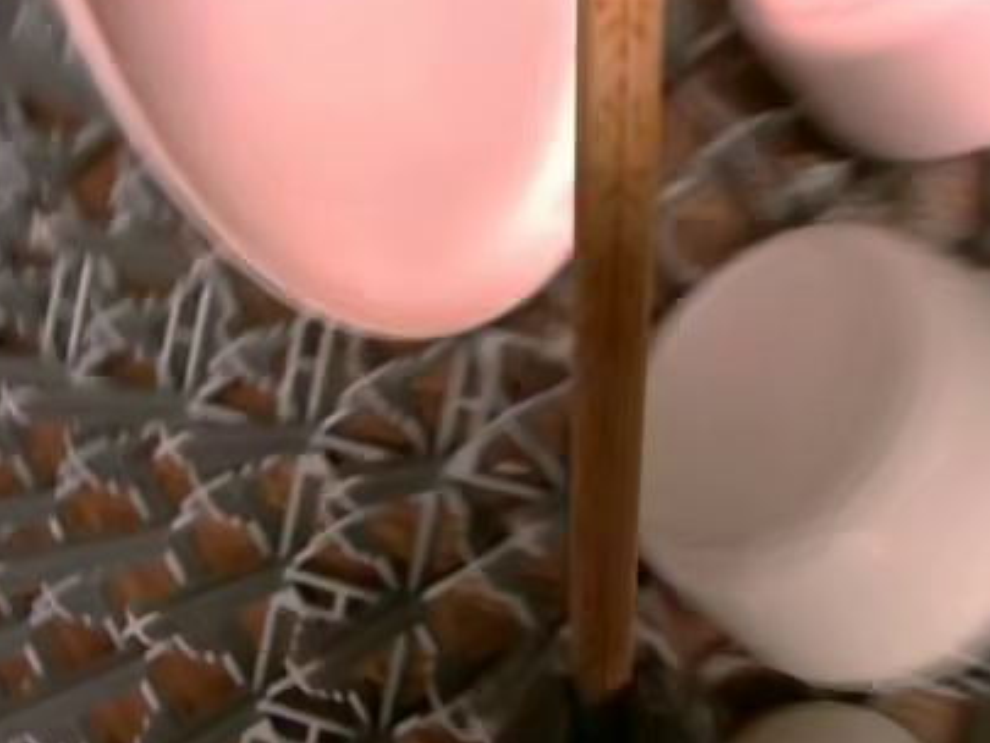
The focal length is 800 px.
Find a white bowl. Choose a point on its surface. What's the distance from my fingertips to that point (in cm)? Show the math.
Where the fingertips would meet: pixel (594, 709), depth ≈ 9.5 cm
White bowl: pixel (878, 463), depth ≈ 15.5 cm
Ahead = object depth - fingertip depth = 15.5 - 9.5 = 6.0 cm
Right of the fingertips ≈ 5.5 cm
Down from the fingertips ≈ -2.7 cm
Total distance = √(ahead² + right² + down²) = √(6.0² + 5.5² + (-2.7)²) = 8.6 cm
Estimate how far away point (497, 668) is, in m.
0.285
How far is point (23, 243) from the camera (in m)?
0.301
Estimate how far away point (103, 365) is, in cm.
30.1
